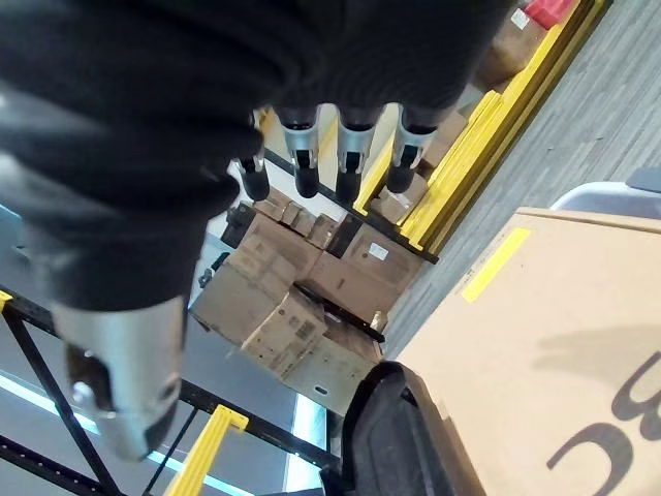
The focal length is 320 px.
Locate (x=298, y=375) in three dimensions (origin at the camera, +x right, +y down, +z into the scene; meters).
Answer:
(-0.067, 0.459, 1.325)

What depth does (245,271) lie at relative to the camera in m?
1.285

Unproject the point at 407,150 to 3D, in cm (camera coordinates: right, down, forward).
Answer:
(4.3, -5.3, 15.2)

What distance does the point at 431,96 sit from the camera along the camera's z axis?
0.093 metres

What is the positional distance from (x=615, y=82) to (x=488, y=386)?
1.243 metres

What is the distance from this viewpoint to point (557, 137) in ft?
3.795

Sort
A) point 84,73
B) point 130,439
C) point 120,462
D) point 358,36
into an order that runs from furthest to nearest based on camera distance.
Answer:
point 120,462 > point 130,439 > point 358,36 > point 84,73

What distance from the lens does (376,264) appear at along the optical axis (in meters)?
1.536

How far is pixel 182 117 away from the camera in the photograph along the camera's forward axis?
0.204 feet

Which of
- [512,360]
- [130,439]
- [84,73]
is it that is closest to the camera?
[84,73]

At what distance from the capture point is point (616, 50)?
111.1 cm

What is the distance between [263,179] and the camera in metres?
0.192

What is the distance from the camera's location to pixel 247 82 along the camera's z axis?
0.066 m

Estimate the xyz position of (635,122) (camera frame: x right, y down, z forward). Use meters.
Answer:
(0.854, -0.374, 0.854)

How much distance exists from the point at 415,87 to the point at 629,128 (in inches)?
46.07

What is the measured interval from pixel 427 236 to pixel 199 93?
4.818 ft

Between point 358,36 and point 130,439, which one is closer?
point 358,36

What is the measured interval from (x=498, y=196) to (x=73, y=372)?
57.42 inches

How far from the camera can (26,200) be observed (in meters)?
0.072

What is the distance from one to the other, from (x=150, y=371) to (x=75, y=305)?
0.138ft

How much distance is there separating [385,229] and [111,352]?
1.423 metres

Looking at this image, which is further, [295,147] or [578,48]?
[578,48]

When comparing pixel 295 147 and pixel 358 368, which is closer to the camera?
pixel 295 147
